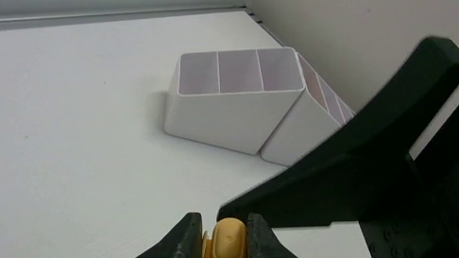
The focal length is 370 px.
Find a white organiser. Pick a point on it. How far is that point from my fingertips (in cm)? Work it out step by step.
Where the fingertips would meet: at (223, 221), depth ≈ 14.9 cm
White organiser: at (229, 97), depth ≈ 45.5 cm
Forward = object depth - fingertip depth = 45.5 - 14.9 = 30.6 cm
Right of the fingertips ≈ -0.4 cm
Down from the fingertips ≈ -11.8 cm
Total distance = √(forward² + right² + down²) = √(30.6² + (-0.4)² + (-11.8)²) = 32.8 cm
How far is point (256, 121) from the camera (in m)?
0.490
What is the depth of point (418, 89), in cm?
13.7
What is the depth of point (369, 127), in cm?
14.9
